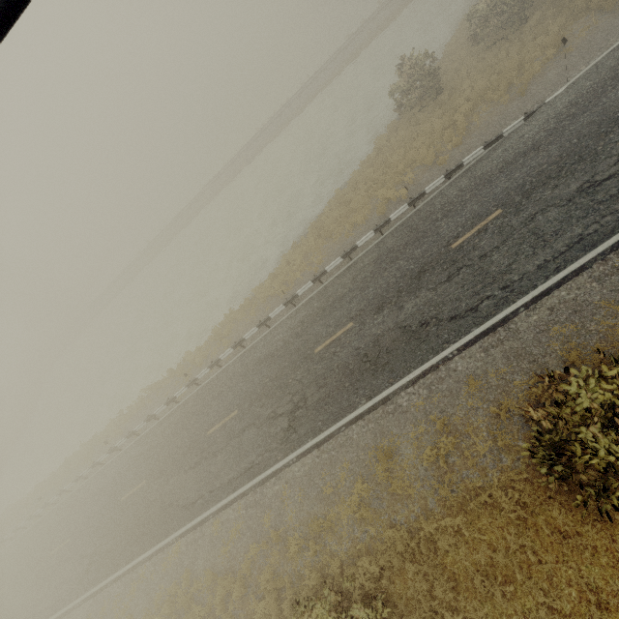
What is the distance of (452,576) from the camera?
802 cm

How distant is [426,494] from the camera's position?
9141 millimetres

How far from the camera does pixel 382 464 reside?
10195mm

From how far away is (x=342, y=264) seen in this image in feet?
55.4

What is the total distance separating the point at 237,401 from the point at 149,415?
781 cm

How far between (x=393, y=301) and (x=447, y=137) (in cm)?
1016

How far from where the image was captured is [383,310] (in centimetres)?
1320

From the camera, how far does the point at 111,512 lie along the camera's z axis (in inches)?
705

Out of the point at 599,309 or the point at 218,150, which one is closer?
the point at 599,309

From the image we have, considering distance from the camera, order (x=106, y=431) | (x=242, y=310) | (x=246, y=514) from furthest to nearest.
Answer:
(x=106, y=431)
(x=242, y=310)
(x=246, y=514)

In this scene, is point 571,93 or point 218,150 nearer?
point 571,93

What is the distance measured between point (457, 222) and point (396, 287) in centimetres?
375

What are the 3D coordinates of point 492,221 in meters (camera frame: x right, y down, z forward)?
(7.17, -3.42, 12.11)

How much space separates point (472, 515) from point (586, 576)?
2.32 meters

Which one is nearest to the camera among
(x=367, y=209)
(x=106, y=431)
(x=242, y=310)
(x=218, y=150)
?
(x=367, y=209)

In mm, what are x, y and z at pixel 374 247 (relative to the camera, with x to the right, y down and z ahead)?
(3326, -3178, 15766)

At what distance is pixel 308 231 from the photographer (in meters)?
21.4

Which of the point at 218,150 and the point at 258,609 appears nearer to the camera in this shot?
the point at 258,609

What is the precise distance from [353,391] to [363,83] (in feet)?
100

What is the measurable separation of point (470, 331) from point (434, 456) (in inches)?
168

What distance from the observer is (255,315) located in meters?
19.6
